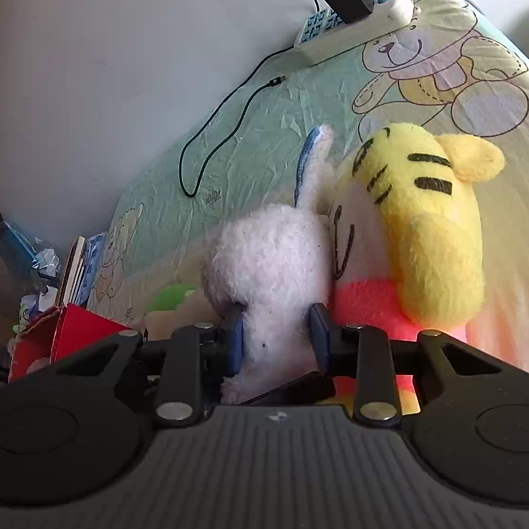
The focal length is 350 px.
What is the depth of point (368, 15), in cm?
33.9
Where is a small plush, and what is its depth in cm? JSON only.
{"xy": [269, 261], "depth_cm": 13.8}
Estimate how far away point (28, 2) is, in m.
0.39
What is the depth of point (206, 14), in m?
0.47
